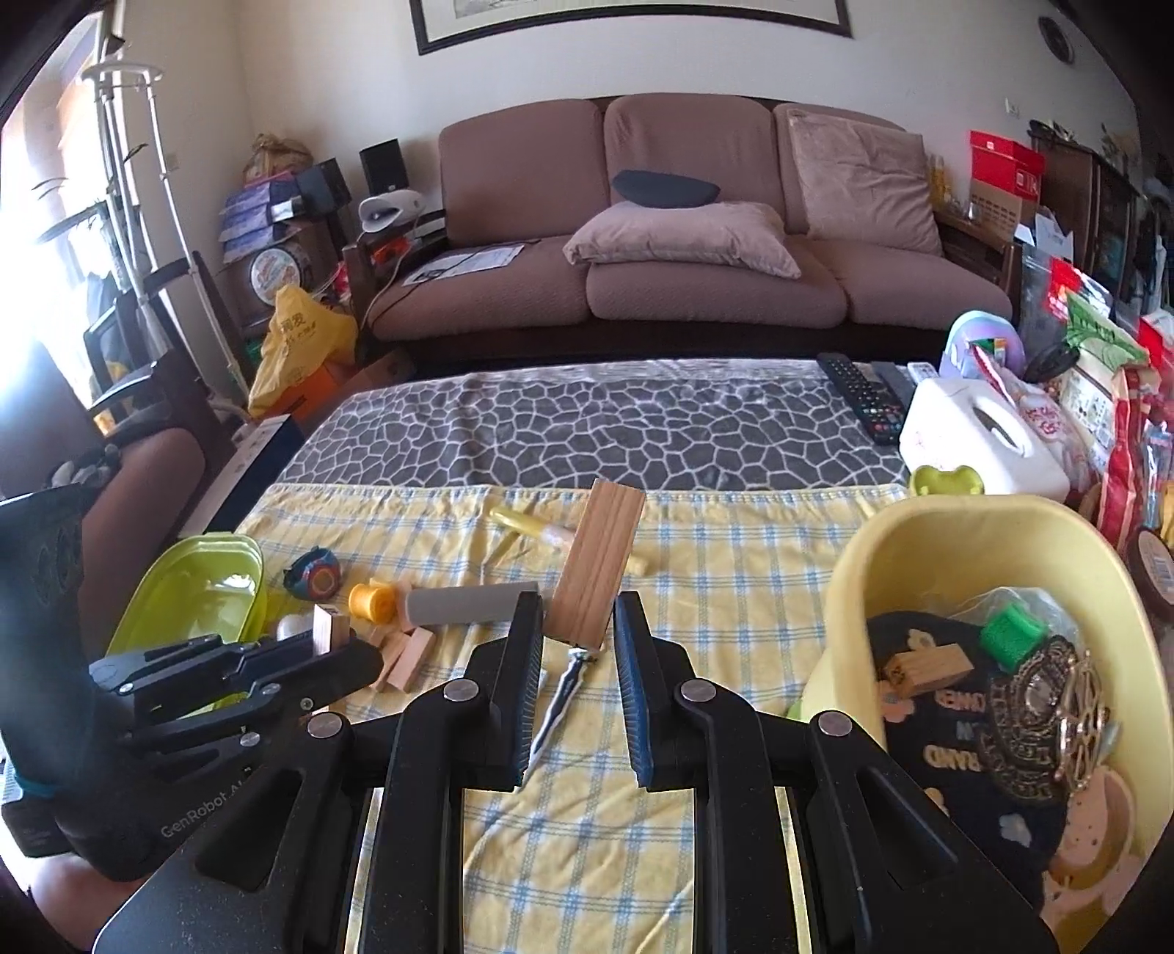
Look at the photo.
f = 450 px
how long the wood block seen at (593, 571) in real life

5.0 centimeters

closest to cam between the wood block seen at (593, 571) and the yellow tub seen at (931, 555)?

the wood block

I need the width of the wood block seen at (593, 571).

1.6 centimeters

